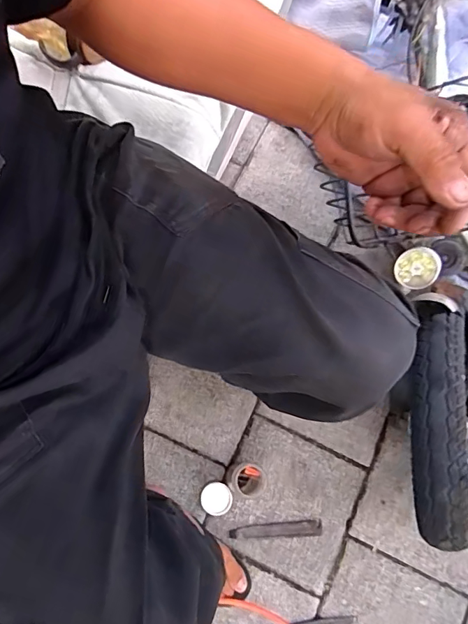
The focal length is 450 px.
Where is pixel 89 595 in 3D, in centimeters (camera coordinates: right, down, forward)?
(-11.9, 23.1, 34.0)

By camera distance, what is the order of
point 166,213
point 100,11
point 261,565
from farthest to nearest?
point 261,565 > point 166,213 > point 100,11

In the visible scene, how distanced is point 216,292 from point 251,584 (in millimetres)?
647

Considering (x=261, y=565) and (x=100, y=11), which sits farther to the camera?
(x=261, y=565)

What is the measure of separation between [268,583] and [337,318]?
0.64 m

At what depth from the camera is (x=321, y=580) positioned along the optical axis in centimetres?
80.6

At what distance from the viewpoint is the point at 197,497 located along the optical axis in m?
0.83

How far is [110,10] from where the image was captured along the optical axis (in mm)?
337

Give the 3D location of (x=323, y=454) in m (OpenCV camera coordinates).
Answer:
(0.166, 0.283, 0.875)

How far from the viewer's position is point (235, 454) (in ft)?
2.82

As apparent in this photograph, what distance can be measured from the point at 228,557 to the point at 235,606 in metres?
0.08

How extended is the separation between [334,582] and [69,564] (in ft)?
2.05

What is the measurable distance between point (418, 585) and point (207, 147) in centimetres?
83.2

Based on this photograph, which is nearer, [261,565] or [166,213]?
[166,213]

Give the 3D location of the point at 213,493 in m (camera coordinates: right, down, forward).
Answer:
(-0.045, 0.345, 0.819)

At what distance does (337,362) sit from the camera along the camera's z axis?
383 mm

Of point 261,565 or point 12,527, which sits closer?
point 12,527

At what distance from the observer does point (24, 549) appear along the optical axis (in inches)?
13.64

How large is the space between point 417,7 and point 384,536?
978mm

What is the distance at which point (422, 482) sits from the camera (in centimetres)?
58.3

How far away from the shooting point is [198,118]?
59.8 cm

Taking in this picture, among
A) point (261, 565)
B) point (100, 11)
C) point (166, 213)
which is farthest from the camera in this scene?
point (261, 565)

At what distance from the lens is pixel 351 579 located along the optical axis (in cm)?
81.2
